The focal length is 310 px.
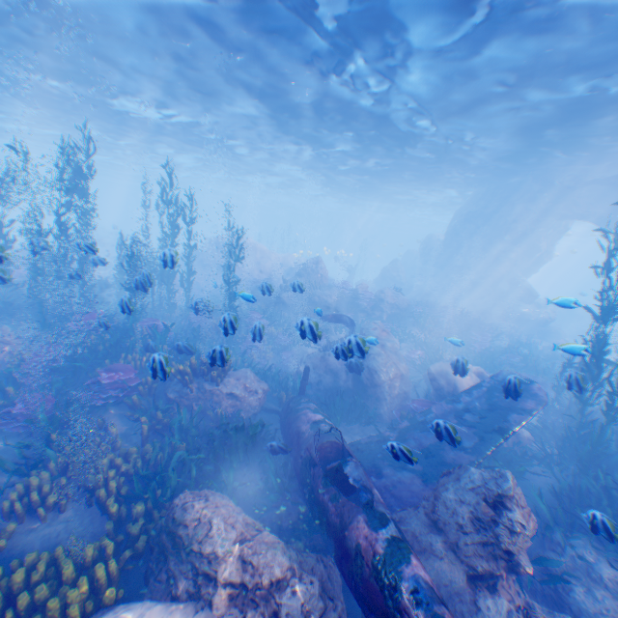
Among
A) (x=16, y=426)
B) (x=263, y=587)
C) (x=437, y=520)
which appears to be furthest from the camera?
(x=16, y=426)

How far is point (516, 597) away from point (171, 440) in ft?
24.7

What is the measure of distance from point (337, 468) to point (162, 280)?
14137mm

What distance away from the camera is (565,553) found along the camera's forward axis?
645cm

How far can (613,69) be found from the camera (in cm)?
1047

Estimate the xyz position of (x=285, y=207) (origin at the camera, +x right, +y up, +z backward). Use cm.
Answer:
(-523, 2254, -6838)

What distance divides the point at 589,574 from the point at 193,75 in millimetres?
21434

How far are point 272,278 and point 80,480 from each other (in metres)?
22.8

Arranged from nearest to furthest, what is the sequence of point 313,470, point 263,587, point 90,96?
point 263,587, point 313,470, point 90,96

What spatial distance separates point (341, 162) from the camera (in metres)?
26.5

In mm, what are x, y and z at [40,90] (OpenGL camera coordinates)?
(-16427, 13360, -18875)

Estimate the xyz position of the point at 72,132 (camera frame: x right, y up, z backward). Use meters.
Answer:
(-21.36, 15.94, -27.95)

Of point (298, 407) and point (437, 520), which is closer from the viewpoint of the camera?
point (437, 520)

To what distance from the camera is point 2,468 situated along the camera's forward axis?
6.87 meters

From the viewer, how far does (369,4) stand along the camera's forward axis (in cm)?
905

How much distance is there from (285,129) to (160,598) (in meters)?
22.5

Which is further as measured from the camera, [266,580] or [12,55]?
[12,55]

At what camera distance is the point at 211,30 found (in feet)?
36.6

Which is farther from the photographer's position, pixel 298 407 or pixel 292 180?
pixel 292 180

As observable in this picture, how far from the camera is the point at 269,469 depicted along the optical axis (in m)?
7.72

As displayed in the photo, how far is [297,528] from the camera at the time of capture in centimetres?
618

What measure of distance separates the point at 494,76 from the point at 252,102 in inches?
455

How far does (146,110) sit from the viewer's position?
65.7ft
